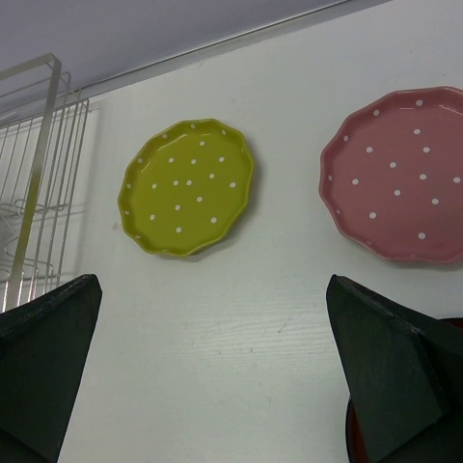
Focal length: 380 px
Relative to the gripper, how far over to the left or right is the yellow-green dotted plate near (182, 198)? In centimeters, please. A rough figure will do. left by 4 cm
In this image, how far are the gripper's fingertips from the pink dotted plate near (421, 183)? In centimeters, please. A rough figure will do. about 32 cm
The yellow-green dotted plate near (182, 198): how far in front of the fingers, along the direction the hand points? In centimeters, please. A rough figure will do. about 27 cm
